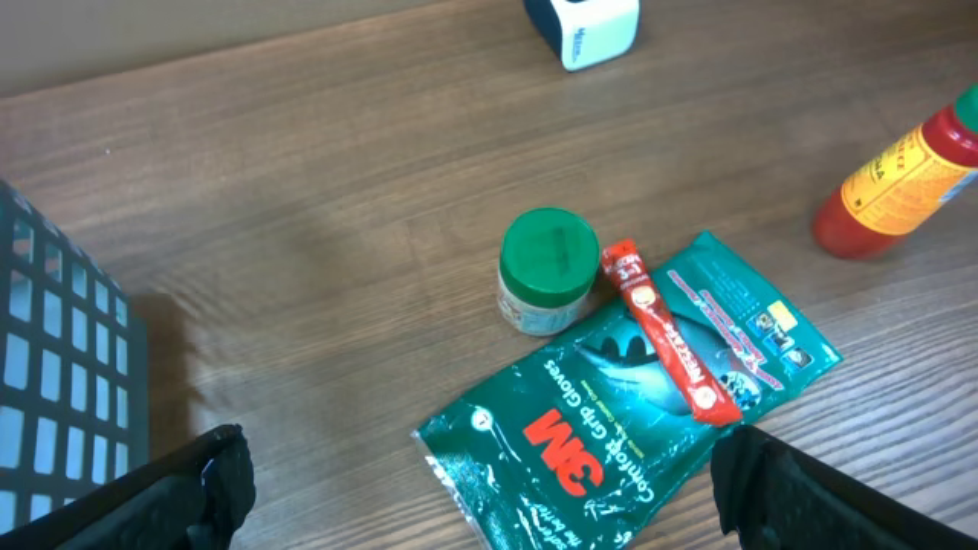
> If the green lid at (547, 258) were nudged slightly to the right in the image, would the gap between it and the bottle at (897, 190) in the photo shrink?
Yes.
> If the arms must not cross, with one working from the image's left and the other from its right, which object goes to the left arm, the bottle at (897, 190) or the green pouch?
The green pouch.
